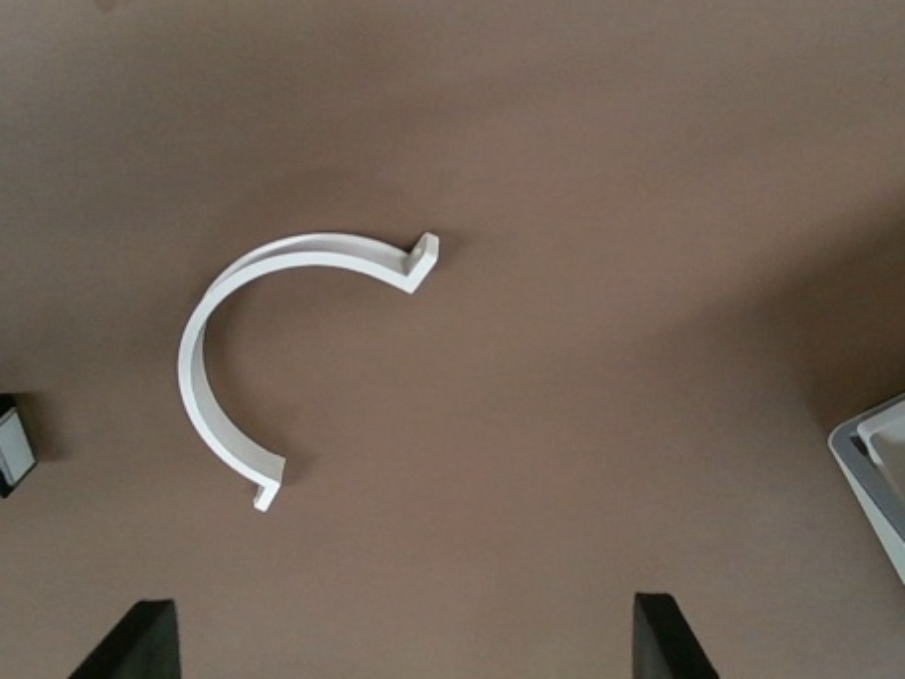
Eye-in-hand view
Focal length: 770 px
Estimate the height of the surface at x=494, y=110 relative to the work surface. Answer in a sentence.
Its height is 0 inches.
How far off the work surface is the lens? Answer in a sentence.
The camera is at 15 inches.
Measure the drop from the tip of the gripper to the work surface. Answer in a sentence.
I'd estimate 10 inches.
